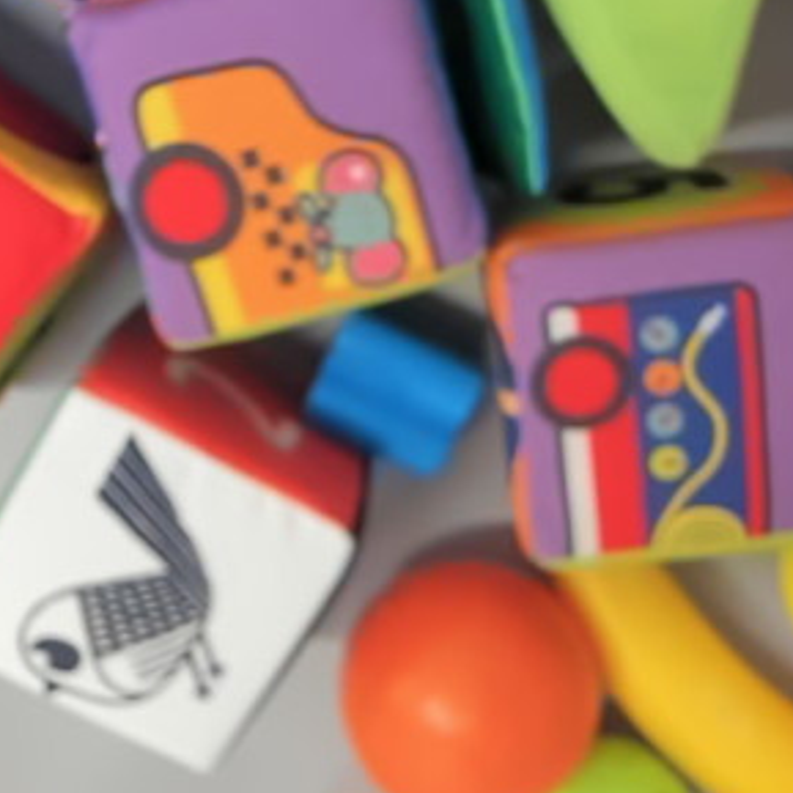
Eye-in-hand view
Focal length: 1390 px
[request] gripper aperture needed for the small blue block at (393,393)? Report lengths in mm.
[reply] About 42 millimeters.
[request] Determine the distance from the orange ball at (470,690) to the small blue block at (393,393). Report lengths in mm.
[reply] About 80 millimeters.
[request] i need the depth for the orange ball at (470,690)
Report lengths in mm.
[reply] About 361 millimeters.
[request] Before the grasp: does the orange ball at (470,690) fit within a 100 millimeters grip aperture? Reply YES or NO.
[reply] YES.
